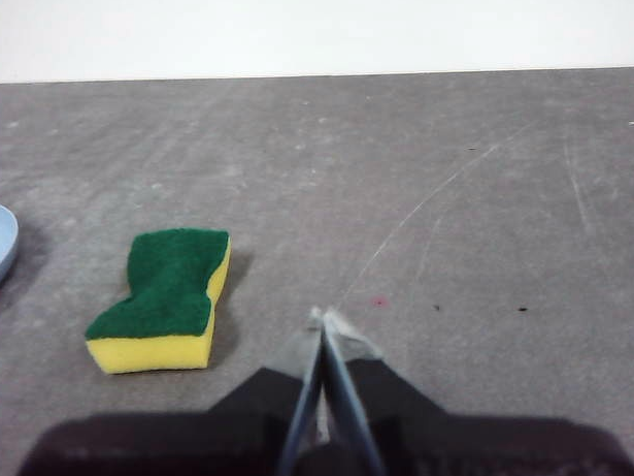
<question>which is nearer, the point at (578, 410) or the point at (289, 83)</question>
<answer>the point at (578, 410)</answer>
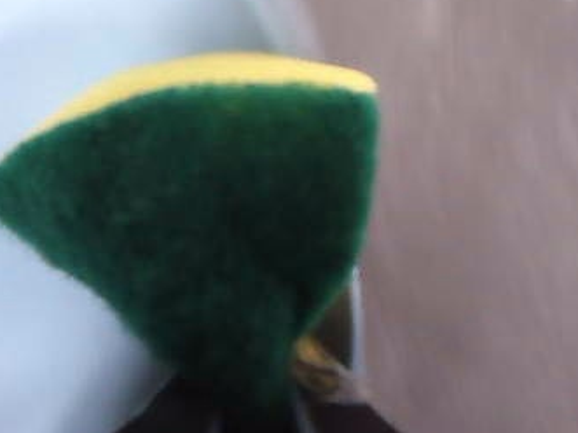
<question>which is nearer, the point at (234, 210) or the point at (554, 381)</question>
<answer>the point at (234, 210)</answer>
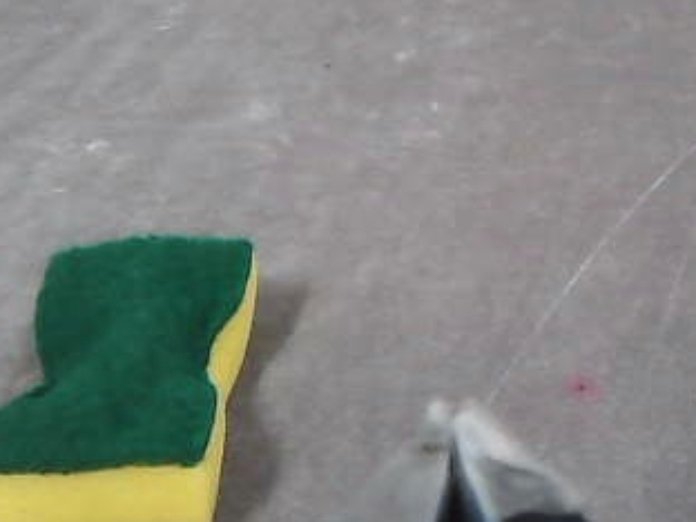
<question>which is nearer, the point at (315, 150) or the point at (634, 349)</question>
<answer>the point at (634, 349)</answer>
